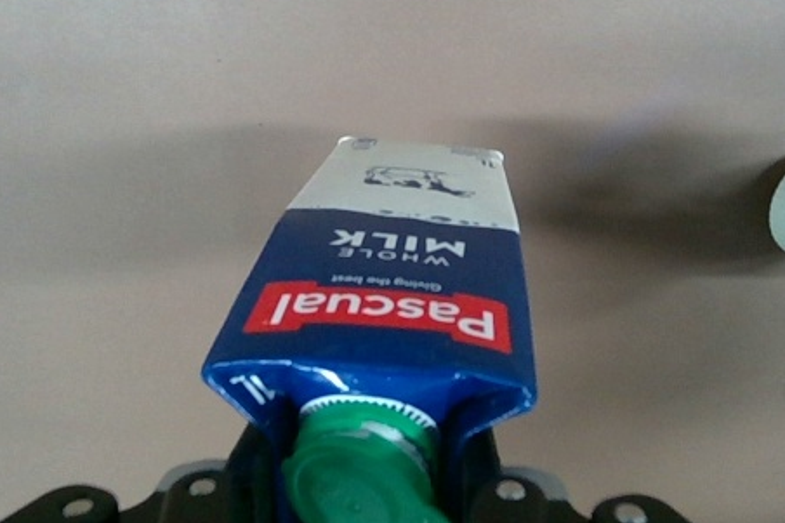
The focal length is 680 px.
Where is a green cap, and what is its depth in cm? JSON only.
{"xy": [358, 466], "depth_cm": 12.4}
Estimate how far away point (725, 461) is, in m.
0.55
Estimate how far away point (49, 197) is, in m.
0.49
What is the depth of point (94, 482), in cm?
56.0
